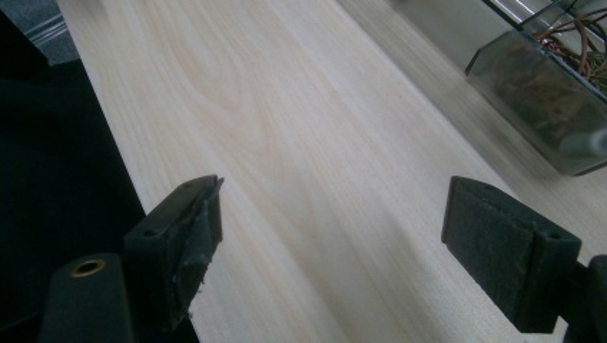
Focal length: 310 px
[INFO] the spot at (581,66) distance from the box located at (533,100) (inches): 1.5
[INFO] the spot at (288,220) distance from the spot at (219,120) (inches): 2.5
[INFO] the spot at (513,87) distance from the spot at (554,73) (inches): 0.9
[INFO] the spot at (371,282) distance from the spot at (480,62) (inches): 4.1
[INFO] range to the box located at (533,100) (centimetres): 12.0
